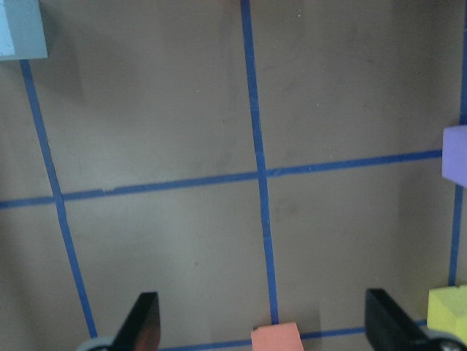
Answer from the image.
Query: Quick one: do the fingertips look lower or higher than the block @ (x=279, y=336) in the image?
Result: Higher
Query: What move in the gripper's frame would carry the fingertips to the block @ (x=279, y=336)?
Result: 4.5 centimetres to the right, 17.8 centimetres down, 25.8 centimetres forward
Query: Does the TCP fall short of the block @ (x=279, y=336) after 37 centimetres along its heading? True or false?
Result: False
